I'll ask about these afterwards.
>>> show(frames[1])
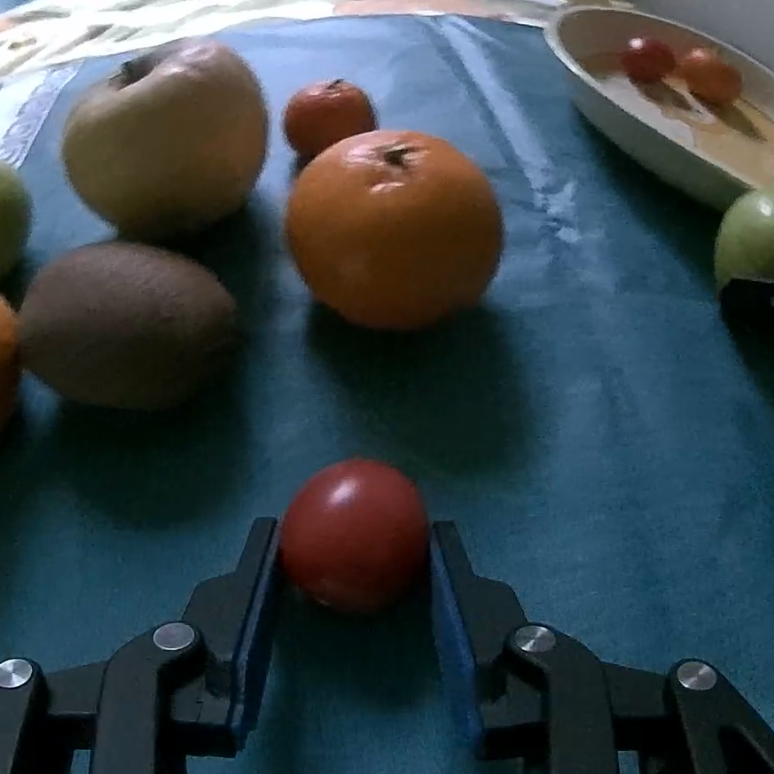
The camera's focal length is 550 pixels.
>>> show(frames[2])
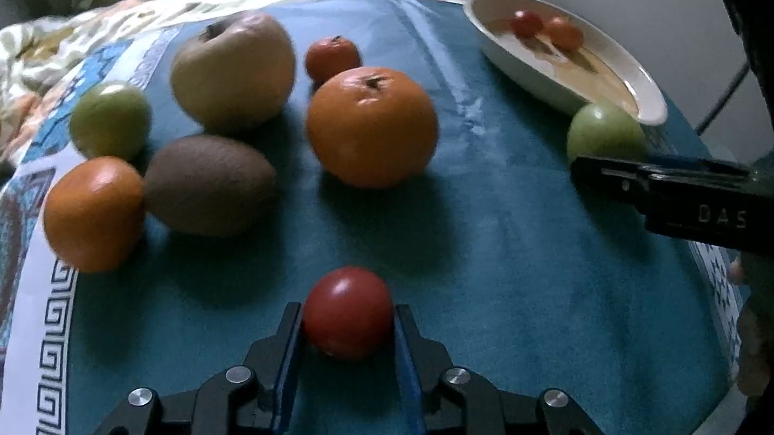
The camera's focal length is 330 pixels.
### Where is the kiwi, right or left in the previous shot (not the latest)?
left

